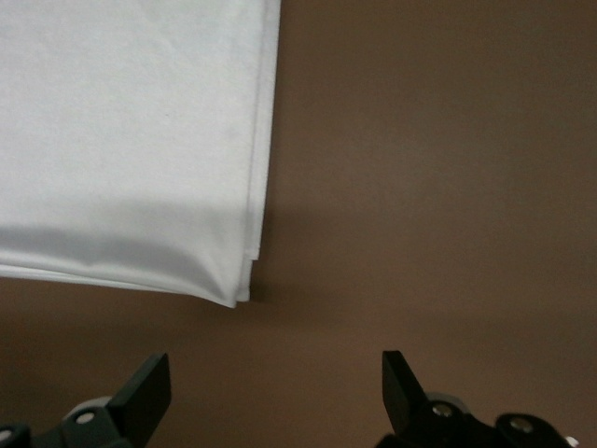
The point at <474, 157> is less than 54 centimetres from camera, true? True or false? true
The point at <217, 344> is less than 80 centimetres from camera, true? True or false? true
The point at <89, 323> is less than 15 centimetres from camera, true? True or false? false
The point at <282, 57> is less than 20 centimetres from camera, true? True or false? false
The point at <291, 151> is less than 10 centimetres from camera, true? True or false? false
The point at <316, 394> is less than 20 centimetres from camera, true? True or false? false
